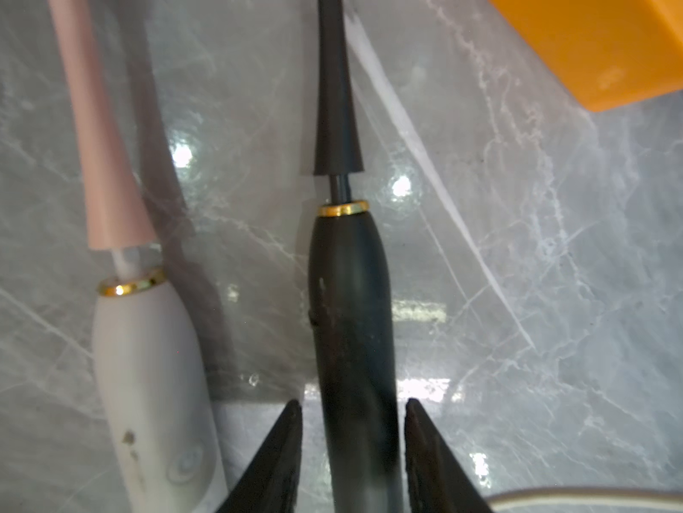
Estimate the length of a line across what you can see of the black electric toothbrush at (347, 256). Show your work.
Physical size ≈ 2.0 cm
Opposite edges: (309, 259), (384, 254)
Size in pixels = sqrt((384 - 309)^2 + (259 - 254)^2) = 75 px
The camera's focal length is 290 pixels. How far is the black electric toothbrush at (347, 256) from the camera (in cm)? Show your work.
Distance from the camera = focal length * physical size / size in pixels = 290 * 2.0 / 75 = 7.7 cm
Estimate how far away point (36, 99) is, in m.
0.07
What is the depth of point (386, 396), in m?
0.08
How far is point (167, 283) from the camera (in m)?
0.08
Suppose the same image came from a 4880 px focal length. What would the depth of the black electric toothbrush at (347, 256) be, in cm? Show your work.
Distance from the camera = focal length * physical size / size in pixels = 4880 * 2.0 / 75 = 130.1 cm
